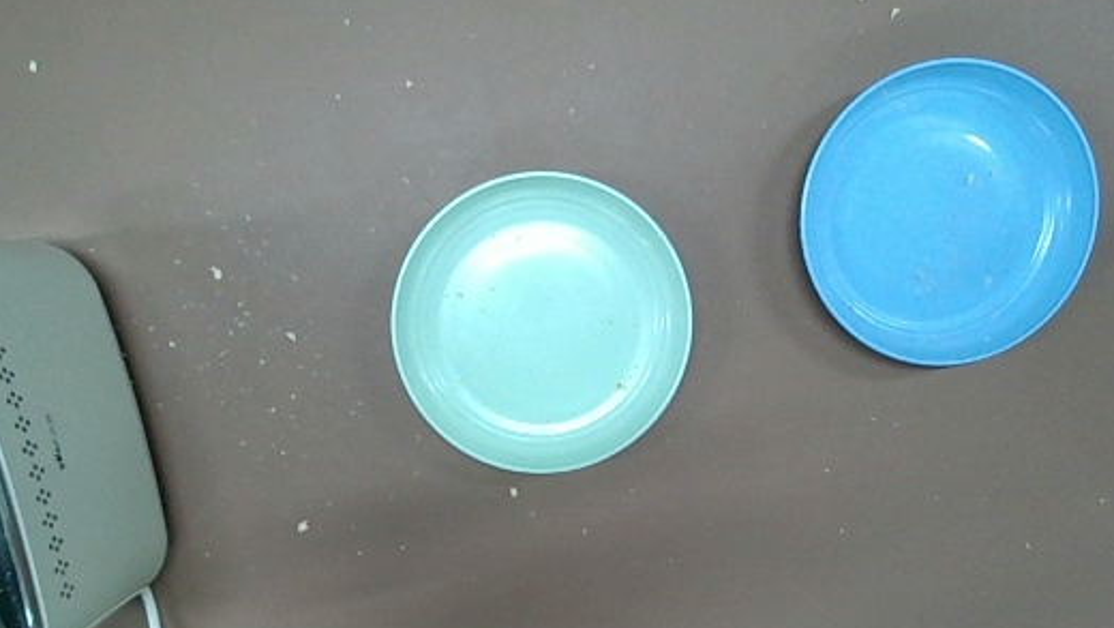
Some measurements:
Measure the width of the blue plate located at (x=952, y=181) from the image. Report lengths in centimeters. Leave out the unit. 19.1
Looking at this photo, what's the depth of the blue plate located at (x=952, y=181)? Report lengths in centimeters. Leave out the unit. 55.0
